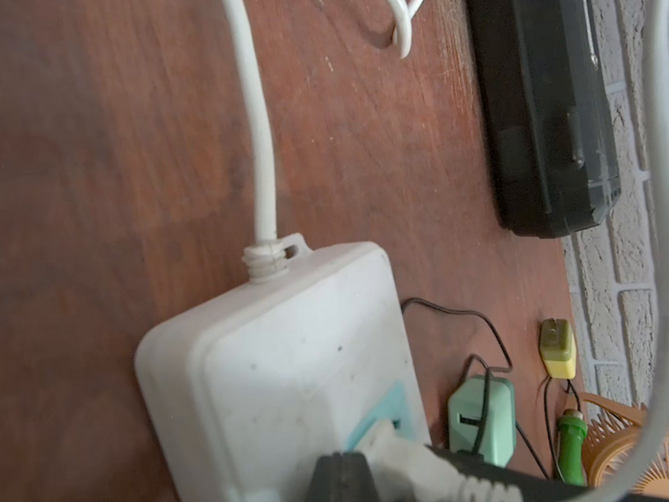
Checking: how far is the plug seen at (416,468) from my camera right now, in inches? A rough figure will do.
It's roughly 4 in from the lens.

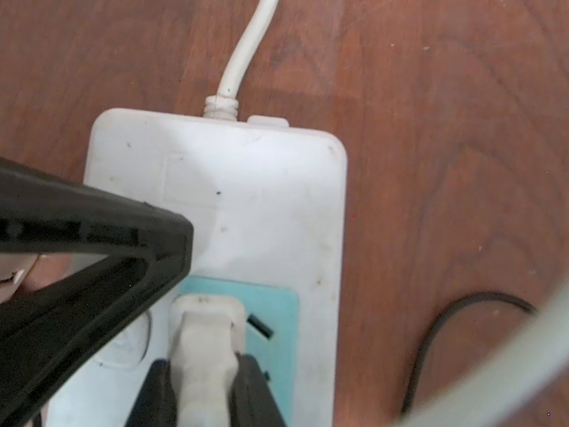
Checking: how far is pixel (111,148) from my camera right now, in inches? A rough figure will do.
It's roughly 4 in from the lens.

